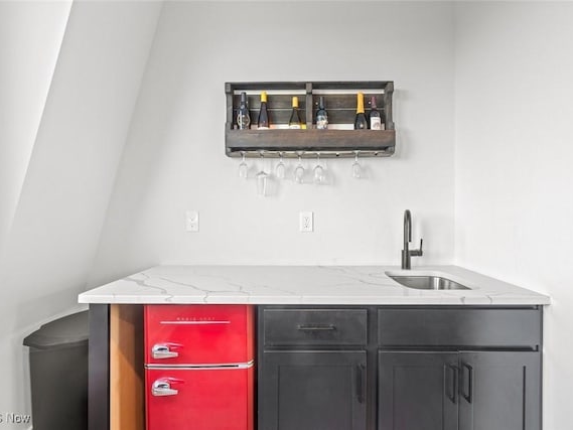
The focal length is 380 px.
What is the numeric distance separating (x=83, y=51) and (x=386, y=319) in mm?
1537

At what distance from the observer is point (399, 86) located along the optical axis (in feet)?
6.72

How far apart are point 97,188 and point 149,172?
10.9 inches

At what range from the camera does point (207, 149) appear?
2.08 metres

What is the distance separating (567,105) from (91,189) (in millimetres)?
1983

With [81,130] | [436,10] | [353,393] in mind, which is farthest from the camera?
[436,10]

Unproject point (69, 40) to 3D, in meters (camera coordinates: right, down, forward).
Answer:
(-0.79, -0.64, 1.40)

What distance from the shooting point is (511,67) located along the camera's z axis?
150 cm

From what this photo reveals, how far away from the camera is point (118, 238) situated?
2.10 m

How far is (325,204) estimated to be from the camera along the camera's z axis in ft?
6.78

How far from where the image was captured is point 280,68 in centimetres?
206

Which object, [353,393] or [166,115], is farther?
[166,115]

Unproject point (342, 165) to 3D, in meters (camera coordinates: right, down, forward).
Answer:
(0.31, -0.27, 2.06)

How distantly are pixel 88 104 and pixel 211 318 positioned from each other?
1.05 m

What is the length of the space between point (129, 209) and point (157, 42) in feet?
3.03

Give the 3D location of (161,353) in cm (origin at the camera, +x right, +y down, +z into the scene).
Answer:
(-45, 51, 139)

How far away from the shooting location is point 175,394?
4.56ft

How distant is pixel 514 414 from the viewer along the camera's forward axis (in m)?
1.31

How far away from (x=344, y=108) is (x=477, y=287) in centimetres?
112

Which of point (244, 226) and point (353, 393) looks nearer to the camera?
point (353, 393)

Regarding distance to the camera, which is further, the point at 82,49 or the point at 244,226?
the point at 244,226

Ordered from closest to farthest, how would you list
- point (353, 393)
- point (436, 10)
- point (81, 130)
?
1. point (353, 393)
2. point (81, 130)
3. point (436, 10)

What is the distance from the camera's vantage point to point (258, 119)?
2.02m
